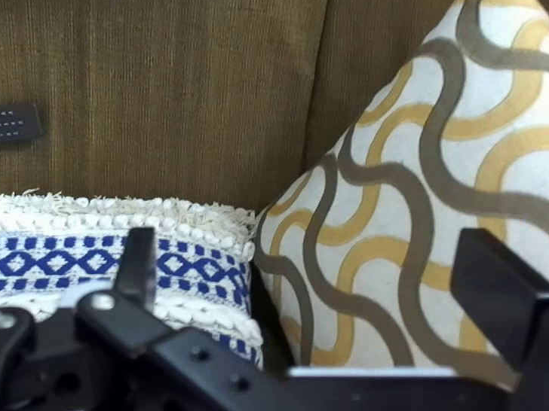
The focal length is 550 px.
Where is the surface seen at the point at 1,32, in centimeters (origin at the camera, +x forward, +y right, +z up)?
(63.3, -33.3, 21.2)

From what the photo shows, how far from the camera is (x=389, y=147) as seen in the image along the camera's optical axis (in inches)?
21.55

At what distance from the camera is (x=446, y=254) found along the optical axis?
0.464 m

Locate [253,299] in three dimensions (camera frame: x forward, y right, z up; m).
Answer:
(0.686, -0.028, -0.115)

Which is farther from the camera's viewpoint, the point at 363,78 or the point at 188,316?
the point at 363,78

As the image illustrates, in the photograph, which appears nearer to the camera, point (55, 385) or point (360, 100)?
point (55, 385)

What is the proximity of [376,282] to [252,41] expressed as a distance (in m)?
0.346

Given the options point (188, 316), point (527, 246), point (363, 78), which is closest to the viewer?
point (527, 246)

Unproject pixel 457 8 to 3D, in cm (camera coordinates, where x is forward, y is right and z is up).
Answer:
(55.1, 17.1, 18.8)

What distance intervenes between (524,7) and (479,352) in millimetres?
294

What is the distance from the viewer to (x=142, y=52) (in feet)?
2.191

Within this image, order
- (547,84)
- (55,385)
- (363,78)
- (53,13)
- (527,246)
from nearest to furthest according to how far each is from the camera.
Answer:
(55,385), (527,246), (547,84), (53,13), (363,78)

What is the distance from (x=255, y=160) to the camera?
0.746 meters

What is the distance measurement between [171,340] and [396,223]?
1.437ft

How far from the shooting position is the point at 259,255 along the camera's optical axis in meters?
0.680

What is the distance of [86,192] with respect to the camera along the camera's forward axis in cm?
71.6

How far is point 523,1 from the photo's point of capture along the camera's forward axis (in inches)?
20.00

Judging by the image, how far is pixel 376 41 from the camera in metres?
0.721

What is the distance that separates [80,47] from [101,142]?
12.3 centimetres

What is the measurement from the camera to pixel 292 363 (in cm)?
66.1

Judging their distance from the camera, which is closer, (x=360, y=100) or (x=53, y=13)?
(x=53, y=13)

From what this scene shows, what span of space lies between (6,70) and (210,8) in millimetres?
266

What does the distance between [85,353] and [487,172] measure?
1.344ft
